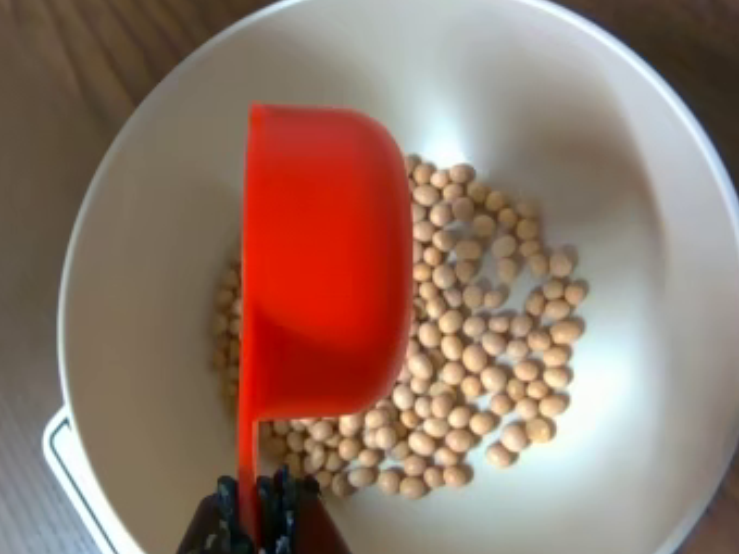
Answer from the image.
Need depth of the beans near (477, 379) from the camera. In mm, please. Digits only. 218
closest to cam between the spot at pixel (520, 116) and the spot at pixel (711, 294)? spot at pixel (711, 294)
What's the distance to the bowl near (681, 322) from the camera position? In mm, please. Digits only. 173
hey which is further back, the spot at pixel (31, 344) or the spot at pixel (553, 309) spot at pixel (31, 344)
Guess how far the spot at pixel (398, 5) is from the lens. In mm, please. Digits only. 188
